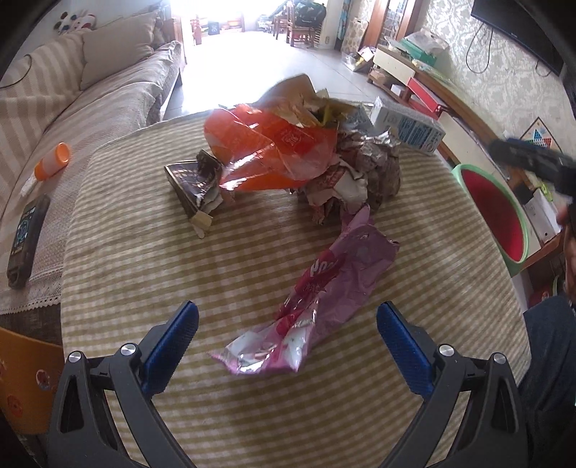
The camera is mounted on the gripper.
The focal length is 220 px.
Q1. What depth would a depth sensor at the camera report for the spot at pixel <214, 370>, in centimetres?
A1. 13.2

Q2. Which is farther from the spot the photo was taken from, the spot at pixel <446, 142> or the spot at pixel <213, 178>?
A2. spot at pixel <446, 142>

Q3. Say the depth of the spot at pixel <125, 340>. Report lengths in centimetres.
A3. 12.9

Q4. How far away from the viewer does the spot at pixel <270, 417> sit, in centimetres?
A4. 11.9

